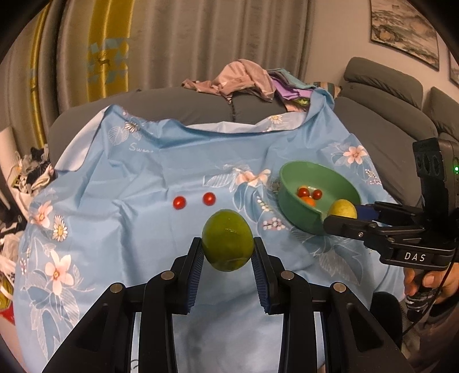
[request] If the blue flowered cloth at (104, 224) is the target, which direction of camera turn would correct the aim, left or right?
A. right
B. left
[reply] B
[request] Wedging a spacer between the green lime-like fruit at (227, 235) and the yellow fruit at (341, 207), should it be placed just right or left of the green lime-like fruit at (227, 235) in the image?
A. right
B. left
[reply] A
[request] If the two vertical halves of the frame changed places, would the yellow fruit at (341, 207) be found to the left of the centre line?
A. yes
B. no
[reply] A
[request] If someone said the yellow fruit at (341, 207) is farther from the camera than the green lime-like fruit at (227, 235), would they be right or wrong?
A. wrong
B. right
[reply] B
